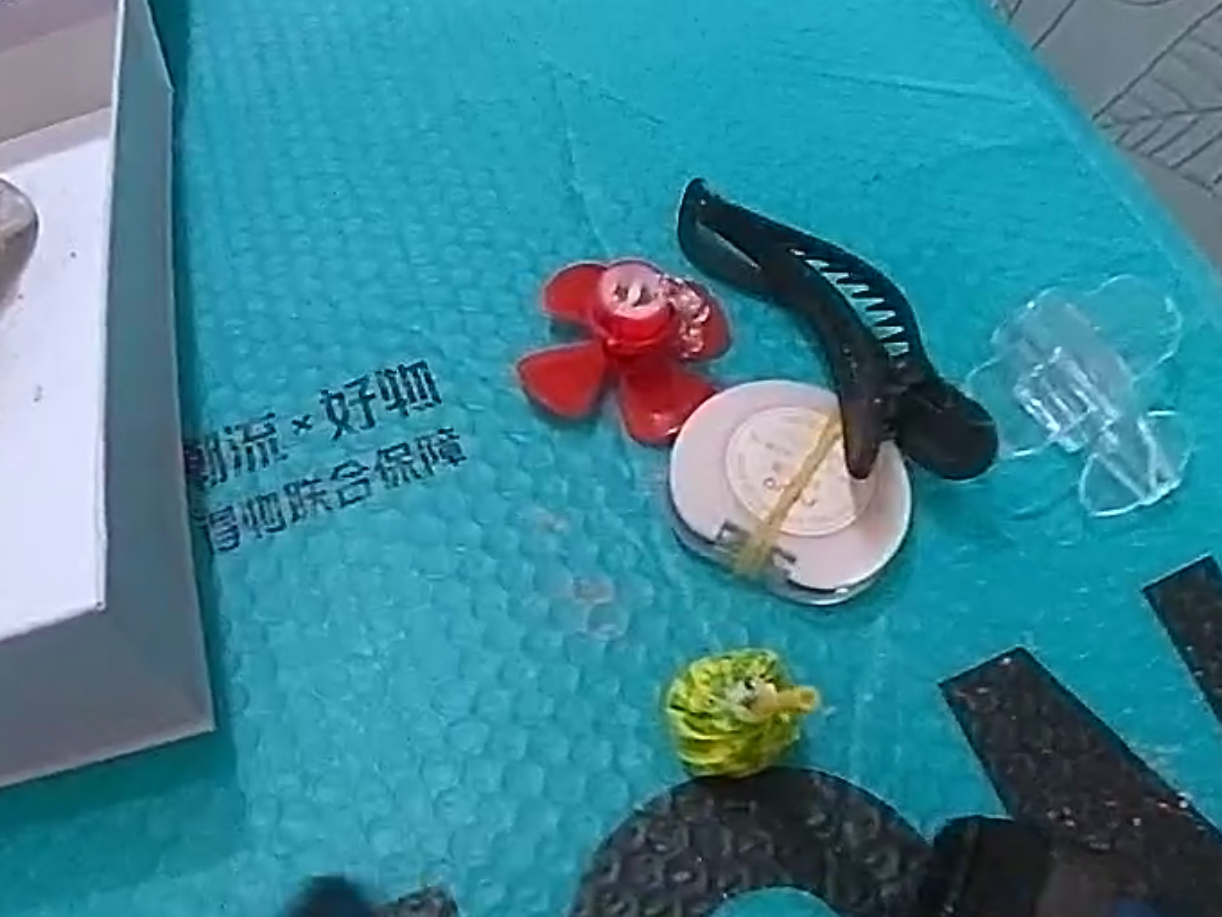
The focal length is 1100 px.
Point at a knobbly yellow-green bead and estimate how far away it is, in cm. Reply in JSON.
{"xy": [738, 707], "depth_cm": 20.6}
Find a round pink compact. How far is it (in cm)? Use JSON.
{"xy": [792, 489], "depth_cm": 24.0}
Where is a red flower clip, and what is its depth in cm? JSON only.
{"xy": [628, 343], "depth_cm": 24.8}
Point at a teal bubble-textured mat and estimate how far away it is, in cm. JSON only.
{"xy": [456, 99], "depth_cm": 29.9}
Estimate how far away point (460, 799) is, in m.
0.216
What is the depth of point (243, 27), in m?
0.304
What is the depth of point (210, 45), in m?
0.300
